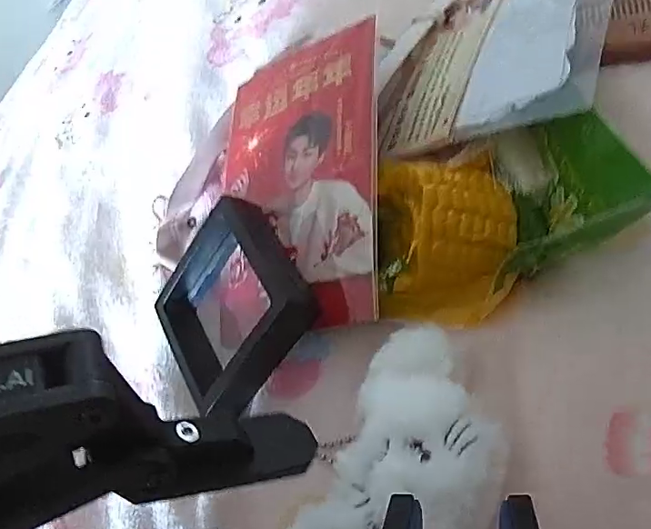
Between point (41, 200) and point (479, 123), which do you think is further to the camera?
point (41, 200)

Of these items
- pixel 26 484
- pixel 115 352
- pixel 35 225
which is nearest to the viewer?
pixel 26 484

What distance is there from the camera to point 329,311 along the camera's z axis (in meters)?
0.212

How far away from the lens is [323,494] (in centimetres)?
19.1

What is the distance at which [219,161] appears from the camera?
28.3 cm

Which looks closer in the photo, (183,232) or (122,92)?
(183,232)

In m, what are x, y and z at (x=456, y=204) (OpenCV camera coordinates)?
(0.045, -0.022, 0.193)

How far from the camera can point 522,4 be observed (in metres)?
0.215

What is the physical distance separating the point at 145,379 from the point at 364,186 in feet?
0.460

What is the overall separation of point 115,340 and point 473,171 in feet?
0.650

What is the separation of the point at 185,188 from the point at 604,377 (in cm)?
22.5

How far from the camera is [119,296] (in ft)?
0.965

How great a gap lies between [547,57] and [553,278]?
8.0 cm

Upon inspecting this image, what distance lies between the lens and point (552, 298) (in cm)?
17.9

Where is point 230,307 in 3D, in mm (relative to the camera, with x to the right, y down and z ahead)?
(-44, 19, 254)

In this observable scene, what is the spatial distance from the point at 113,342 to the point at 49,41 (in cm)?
62.1

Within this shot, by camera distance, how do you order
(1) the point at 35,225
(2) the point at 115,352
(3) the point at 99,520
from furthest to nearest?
(1) the point at 35,225 > (2) the point at 115,352 > (3) the point at 99,520

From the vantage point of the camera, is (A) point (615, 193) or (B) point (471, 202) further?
(B) point (471, 202)

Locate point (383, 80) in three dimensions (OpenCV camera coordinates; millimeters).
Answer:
(24, -89, 260)

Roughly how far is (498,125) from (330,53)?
96 mm

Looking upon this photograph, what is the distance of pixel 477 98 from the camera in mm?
208

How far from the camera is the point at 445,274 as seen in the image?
0.645 feet

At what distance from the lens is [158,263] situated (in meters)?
0.290
